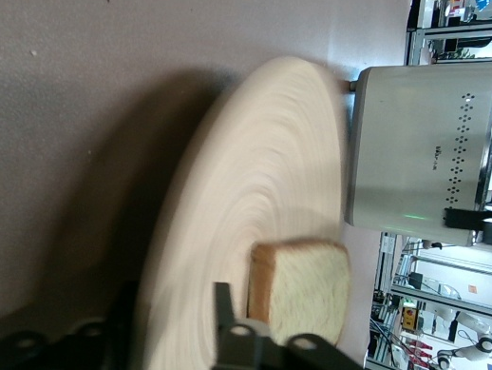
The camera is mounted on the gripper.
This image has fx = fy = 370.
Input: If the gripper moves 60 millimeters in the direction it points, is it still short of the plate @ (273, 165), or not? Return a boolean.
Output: true
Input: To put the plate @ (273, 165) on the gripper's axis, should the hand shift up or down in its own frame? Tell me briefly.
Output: Shift up.
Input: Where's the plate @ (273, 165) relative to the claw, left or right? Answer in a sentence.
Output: In this image, the plate @ (273, 165) sits on the gripper's right.
